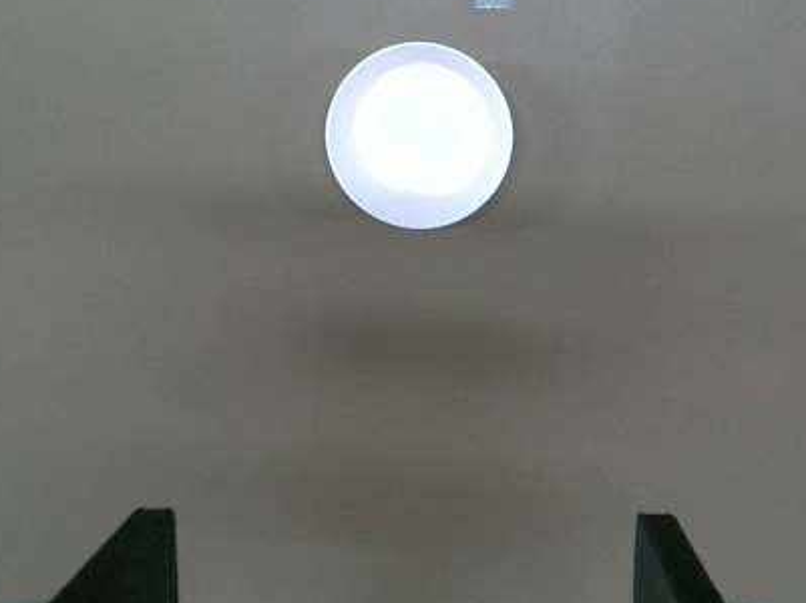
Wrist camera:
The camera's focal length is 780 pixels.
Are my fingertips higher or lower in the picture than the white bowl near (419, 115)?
lower

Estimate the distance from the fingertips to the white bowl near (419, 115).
39.5 centimetres

